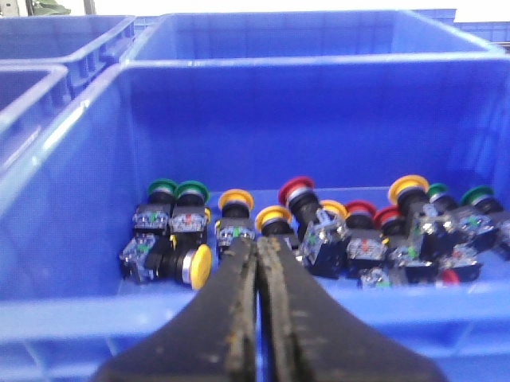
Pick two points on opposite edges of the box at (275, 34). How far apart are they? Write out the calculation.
Actual size ≈ 43.7 cm
Edge pixels: (139, 35), (464, 34)
Apparent size = √((464 − 139)² + (35 − 34)²) = 325 px
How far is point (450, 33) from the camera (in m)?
0.537
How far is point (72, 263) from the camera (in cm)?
26.7
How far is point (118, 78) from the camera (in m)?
0.379
